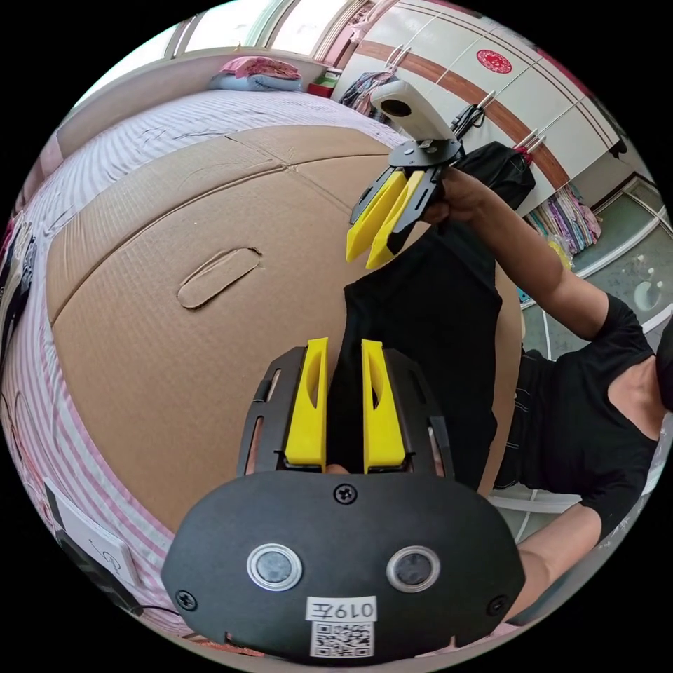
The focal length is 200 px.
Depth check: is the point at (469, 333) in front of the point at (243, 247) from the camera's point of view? Nope
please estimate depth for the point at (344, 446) 24.6 cm
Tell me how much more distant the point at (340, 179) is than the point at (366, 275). 11.7 cm
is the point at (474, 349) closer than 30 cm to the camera Nope
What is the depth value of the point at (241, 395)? 24.5 cm
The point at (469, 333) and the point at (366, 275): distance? 31.5 cm
